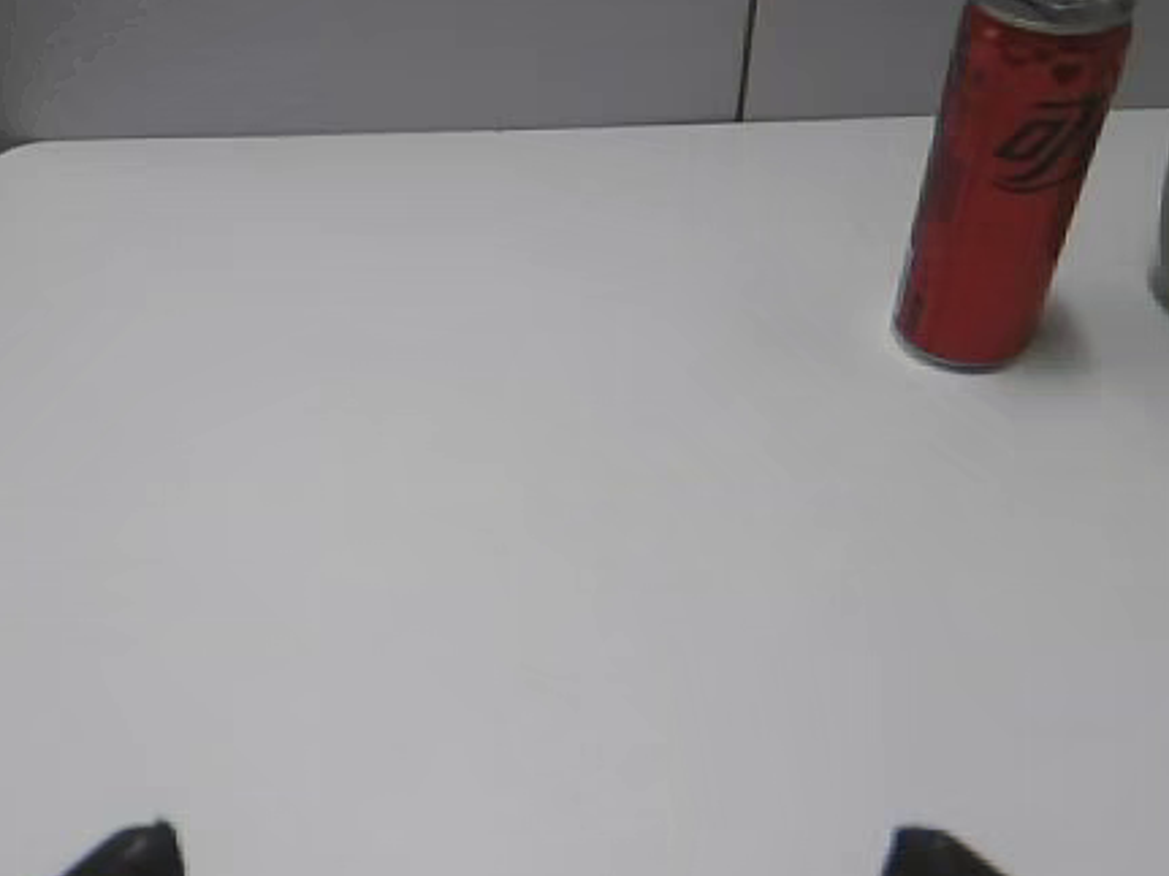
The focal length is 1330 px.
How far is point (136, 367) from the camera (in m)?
0.551
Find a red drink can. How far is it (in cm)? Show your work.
Position in the image: (1045, 31)
Edge pixels: (935, 145), (1079, 181)
Size in pixels = √((1079 - 935)² + (181 - 145)²) = 148 px
True size ≈ 5.1 cm
Depth = focal length × true size / size in pixels = 1330 × 5.1 / 148 = 45.8 cm
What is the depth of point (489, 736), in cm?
41.6
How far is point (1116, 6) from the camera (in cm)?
43.9
